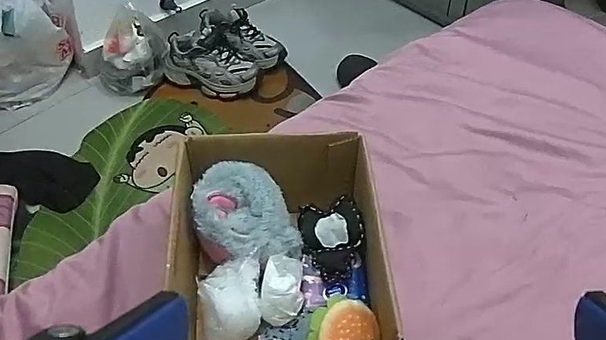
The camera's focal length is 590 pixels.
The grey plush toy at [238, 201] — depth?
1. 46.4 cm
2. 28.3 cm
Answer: 1.
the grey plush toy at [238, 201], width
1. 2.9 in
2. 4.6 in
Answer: 1.
